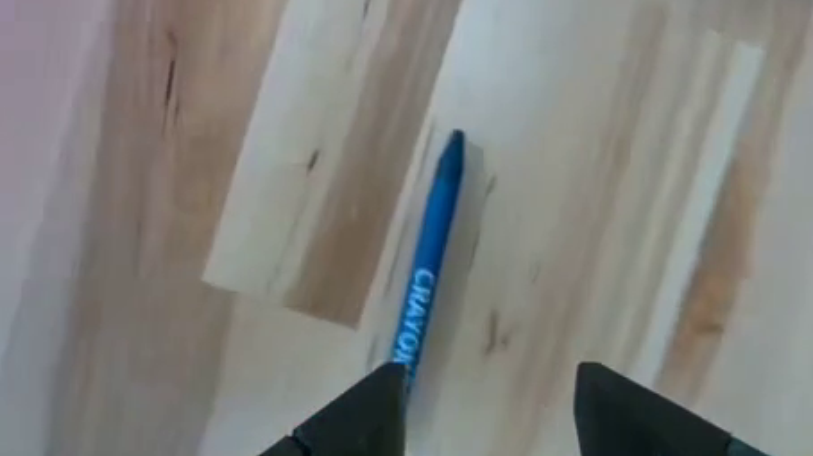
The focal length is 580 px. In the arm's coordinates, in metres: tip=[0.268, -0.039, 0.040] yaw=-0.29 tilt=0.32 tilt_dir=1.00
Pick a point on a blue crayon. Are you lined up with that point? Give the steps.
Blue crayon: pixel (421, 278)
Spot straight below the gripper: (467, 350)
Error right in the image ≈ -0.012 m
Error up in the image ≈ 0.020 m
Image right, in the arm's axes = (cos(yaw), sin(yaw)) = (cos(-0.29), sin(-0.29)) = (0.958, -0.286)
Image up, in the arm's axes = (-sin(yaw), cos(yaw)) = (0.286, 0.958)
Move = error right × image right + error up × image up = -0.012 × (0.958, -0.286) + 0.020 × (0.286, 0.958) = (-0.006, 0.023) m
Target = tip + move = (0.268, -0.039) + (-0.006, 0.023) = (0.262, -0.016) m
Length of the move = √((-0.006)² + 0.023²) = 0.024 m
Lined up (within 0.02 m)? 0.024 ≥ 0.02, so no
